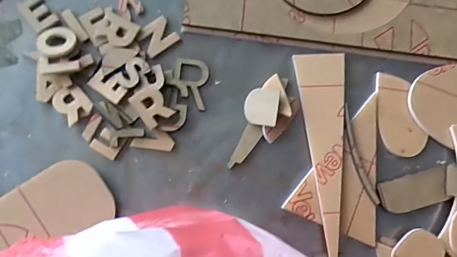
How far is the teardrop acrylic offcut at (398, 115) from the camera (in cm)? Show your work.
Endpoints: (379, 71), (408, 157)
True size ≈ 7.3 cm
Size in the image = √((408 − 379)² + (157 − 71)²) = 91 px
Focal length ≈ 370 px
Distance = focal length × true size ÷ size in the image = 370 × 7.3 ÷ 91 = 29.7 cm
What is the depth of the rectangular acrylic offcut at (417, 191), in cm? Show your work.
Endpoints: (381, 201), (456, 178)
True size ≈ 6.2 cm
Size in the image = √((456 − 381)² + (201 − 178)²) = 78 px
Distance = focal length × true size ÷ size in the image = 370 × 6.2 ÷ 78 = 29.4 cm
